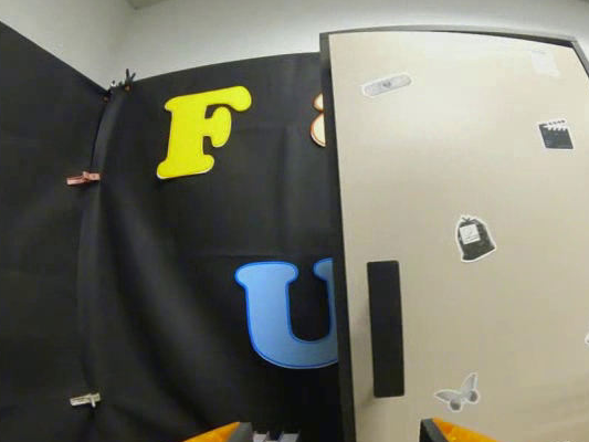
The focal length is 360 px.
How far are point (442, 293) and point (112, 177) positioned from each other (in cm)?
99.7

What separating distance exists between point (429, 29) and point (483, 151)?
0.236 meters

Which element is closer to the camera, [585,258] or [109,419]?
[585,258]

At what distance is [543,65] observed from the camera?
354mm

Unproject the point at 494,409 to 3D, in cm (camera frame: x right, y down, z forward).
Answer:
(22.3, 23.8, 29.7)

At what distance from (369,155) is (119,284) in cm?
83.8

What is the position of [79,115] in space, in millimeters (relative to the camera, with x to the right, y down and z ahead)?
(-697, -401, 939)

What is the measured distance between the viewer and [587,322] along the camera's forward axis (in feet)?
0.937

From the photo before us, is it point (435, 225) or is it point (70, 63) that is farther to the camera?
point (70, 63)

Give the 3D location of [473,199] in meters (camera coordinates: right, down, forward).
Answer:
(0.195, -0.031, 0.353)

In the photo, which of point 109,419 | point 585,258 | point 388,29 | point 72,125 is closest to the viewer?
point 585,258

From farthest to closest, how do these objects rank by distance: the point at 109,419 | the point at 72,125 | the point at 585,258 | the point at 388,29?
1. the point at 72,125
2. the point at 109,419
3. the point at 388,29
4. the point at 585,258

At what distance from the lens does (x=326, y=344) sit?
78.3 cm

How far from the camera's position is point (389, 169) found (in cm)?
38.5

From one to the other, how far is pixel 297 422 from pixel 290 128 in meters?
0.889

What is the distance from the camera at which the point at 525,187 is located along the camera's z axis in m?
0.338

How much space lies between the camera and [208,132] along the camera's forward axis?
97.7 centimetres

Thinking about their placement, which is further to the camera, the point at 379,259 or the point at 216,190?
the point at 216,190

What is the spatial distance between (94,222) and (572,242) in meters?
1.115

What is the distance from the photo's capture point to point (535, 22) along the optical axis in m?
0.902

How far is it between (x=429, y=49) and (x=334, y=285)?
1.235 ft

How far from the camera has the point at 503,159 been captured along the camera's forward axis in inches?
13.81

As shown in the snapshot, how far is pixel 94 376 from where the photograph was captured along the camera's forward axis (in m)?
0.819
